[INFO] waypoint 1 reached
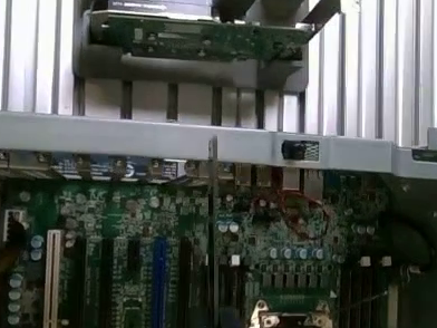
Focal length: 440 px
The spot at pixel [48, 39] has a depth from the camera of 14.3 in.
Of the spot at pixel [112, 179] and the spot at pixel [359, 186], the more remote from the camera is the spot at pixel [359, 186].
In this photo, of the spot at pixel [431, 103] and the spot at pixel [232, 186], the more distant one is the spot at pixel [431, 103].
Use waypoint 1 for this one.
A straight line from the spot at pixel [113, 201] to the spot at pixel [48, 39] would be 5.8 in long.
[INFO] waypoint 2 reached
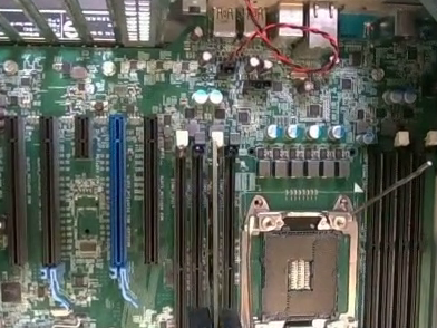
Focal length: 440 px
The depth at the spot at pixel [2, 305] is 10.1 in.
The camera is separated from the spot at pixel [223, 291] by 11.0 in.
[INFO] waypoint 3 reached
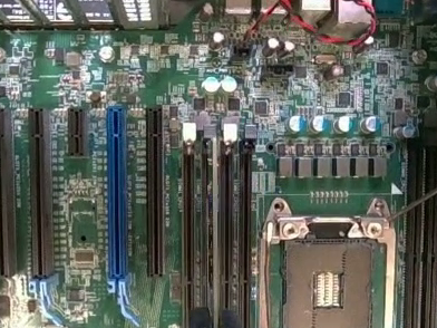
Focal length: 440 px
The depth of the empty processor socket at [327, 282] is 9.8 in.
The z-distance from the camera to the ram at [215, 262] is 9.5 in.
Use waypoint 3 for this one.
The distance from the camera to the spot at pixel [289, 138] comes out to 9.8 in.
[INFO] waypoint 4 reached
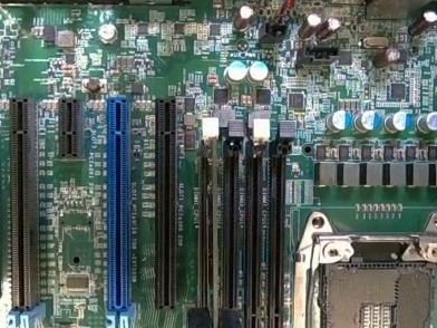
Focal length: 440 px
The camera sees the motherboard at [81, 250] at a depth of 7.5 in.
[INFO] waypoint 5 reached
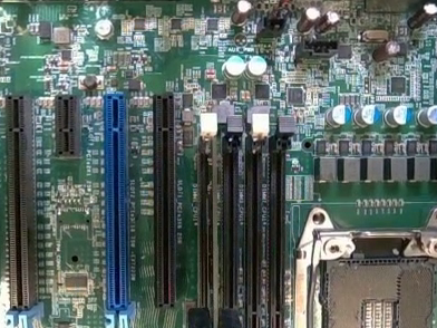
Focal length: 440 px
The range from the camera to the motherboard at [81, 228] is 7.4 in.
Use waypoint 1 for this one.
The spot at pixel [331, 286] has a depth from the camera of 15.3 in.
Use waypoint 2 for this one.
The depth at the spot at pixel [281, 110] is 11.3 in.
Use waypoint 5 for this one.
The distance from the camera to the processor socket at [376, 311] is 7.9 in.
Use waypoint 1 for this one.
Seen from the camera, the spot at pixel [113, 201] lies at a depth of 13.6 in.
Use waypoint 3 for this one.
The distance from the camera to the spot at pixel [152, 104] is 9.5 in.
